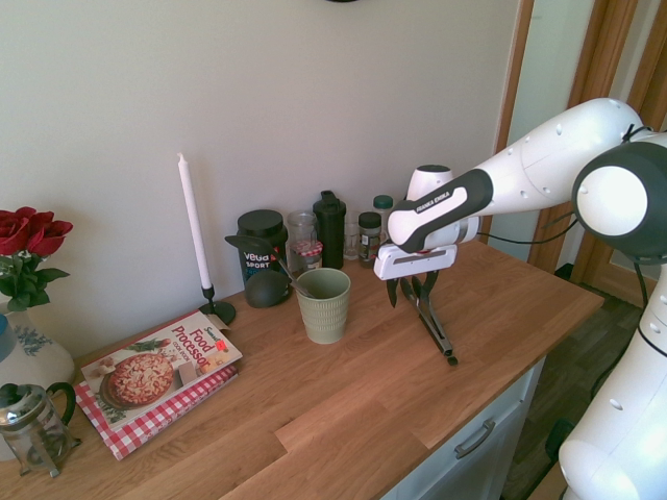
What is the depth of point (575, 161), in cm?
48.5
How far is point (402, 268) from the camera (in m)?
0.92
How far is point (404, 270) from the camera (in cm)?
92.9
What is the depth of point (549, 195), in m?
0.54
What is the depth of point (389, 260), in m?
0.90
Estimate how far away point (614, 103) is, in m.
0.46
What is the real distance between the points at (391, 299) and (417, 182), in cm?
30.5
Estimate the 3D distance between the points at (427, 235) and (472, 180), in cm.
14.9
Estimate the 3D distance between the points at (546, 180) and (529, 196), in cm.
3.9
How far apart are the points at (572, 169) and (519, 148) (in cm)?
8.6
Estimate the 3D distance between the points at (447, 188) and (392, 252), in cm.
27.5
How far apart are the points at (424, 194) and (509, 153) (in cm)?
25.6
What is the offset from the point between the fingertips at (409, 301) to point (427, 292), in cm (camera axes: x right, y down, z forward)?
4.4, -2.4, -1.1
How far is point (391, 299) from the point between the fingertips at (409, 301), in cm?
5.3
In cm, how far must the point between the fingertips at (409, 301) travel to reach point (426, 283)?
6.2
